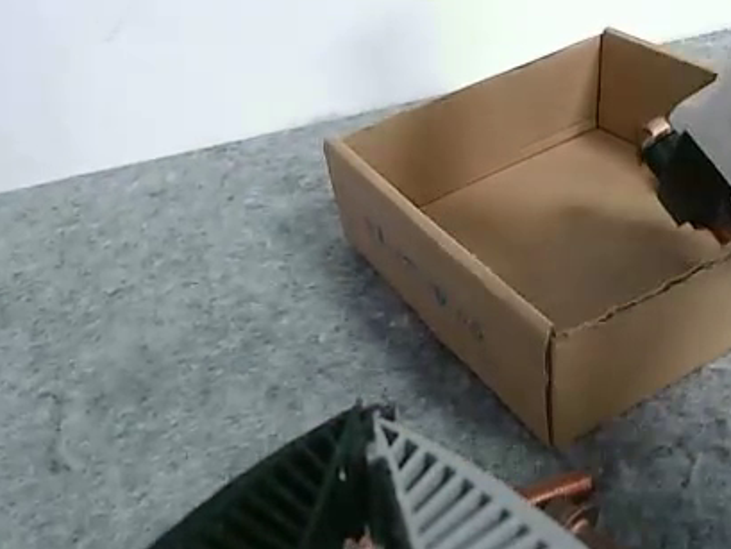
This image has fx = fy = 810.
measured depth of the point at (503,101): 356 millimeters
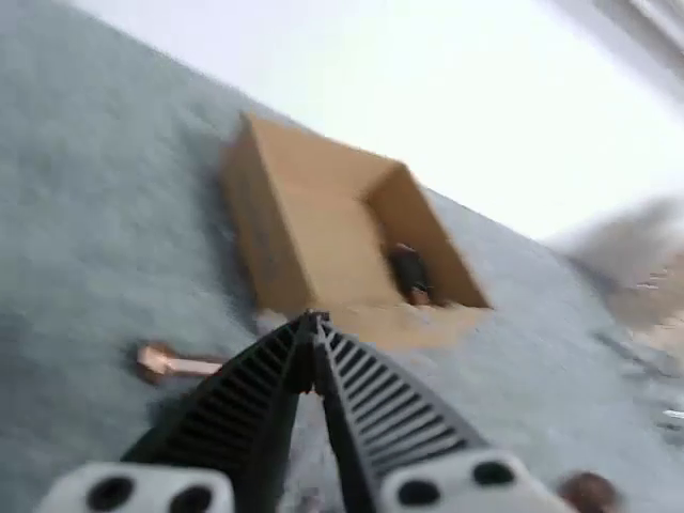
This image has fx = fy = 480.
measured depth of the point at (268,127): 322 millimeters
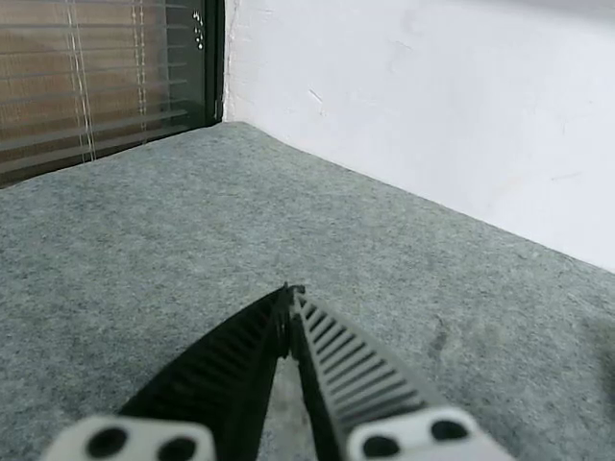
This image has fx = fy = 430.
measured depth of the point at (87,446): 71 millimeters
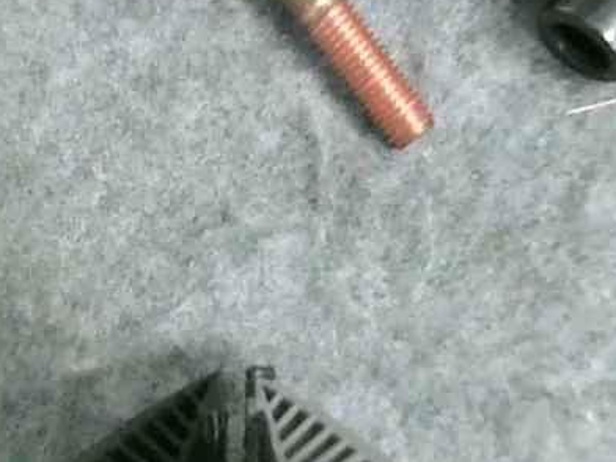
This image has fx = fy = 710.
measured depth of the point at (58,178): 135 millimeters
